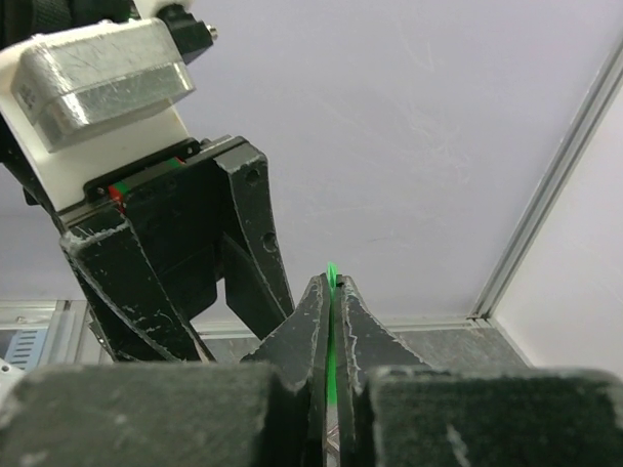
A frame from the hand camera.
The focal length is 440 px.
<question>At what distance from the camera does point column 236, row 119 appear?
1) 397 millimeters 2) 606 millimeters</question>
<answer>2</answer>
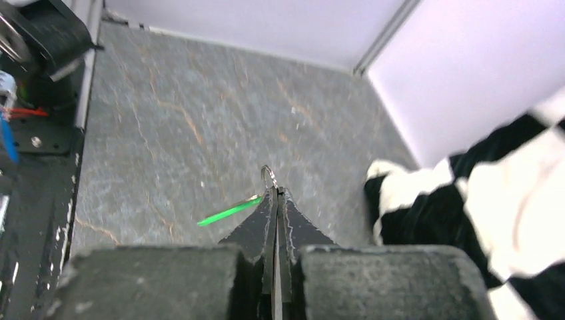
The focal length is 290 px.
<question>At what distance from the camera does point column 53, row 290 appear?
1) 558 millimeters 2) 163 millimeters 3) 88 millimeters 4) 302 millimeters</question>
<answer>4</answer>
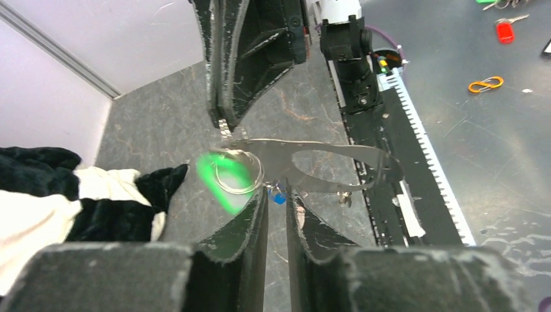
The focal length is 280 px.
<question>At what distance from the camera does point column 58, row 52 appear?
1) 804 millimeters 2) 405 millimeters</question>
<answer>1</answer>
